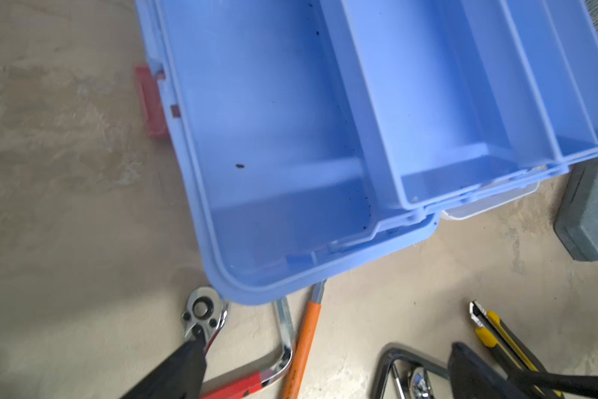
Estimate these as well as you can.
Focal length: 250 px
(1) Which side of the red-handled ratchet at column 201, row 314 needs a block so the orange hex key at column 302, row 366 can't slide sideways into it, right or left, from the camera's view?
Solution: right
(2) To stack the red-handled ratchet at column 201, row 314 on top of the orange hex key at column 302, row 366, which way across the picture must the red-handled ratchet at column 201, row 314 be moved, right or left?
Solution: right
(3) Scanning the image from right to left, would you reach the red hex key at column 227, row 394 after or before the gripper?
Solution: after
